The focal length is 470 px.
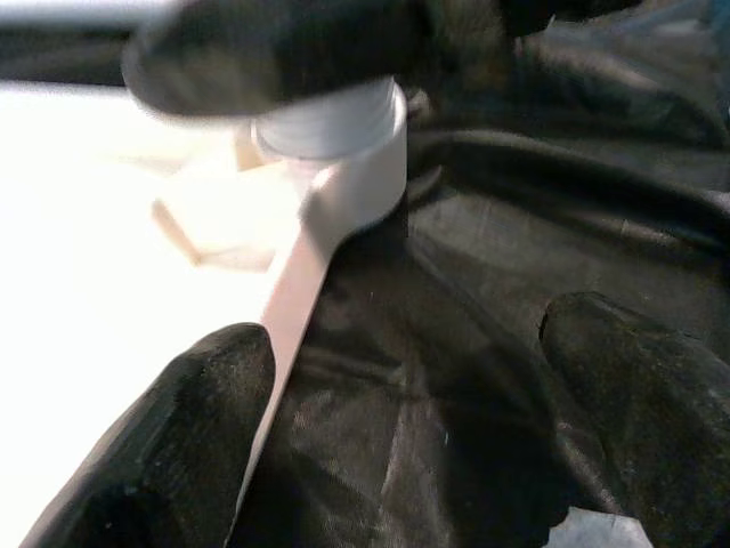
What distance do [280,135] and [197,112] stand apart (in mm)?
51

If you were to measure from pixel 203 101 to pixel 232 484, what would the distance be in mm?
70

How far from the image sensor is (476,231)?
174 millimetres

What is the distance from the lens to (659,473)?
67 millimetres

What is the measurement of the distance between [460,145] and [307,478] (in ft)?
0.46

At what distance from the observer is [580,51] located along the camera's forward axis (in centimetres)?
22.4

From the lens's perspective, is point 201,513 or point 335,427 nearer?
point 201,513

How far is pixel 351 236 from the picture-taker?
179 millimetres

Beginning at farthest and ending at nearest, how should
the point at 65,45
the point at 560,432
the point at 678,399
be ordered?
the point at 65,45, the point at 560,432, the point at 678,399

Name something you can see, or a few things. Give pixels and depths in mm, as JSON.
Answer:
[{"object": "corner socket", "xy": [343, 159], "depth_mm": 147}]

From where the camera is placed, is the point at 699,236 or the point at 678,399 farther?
the point at 699,236

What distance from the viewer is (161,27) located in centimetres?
8.4

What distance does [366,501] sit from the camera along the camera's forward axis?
0.13 m

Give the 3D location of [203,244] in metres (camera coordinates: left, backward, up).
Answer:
(0.060, -0.169, 0.010)

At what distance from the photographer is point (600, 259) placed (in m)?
0.16

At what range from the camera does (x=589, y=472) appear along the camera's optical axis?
0.415 ft

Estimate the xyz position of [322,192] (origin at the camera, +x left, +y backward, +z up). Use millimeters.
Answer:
(15, -146, 25)

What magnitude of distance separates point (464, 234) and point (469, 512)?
0.305 ft
